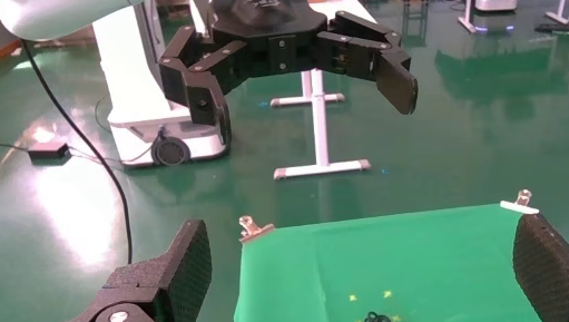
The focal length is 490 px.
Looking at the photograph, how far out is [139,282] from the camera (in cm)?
11.5

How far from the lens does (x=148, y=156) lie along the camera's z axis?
66.11 inches

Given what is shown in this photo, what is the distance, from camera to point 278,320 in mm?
665

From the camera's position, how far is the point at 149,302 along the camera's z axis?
0.351 ft

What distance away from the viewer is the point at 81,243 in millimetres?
1321

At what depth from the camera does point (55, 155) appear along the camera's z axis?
1.819 meters

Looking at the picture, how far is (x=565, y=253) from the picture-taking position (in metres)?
0.114

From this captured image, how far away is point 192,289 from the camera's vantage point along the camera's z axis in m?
0.128

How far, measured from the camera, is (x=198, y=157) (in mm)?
1705
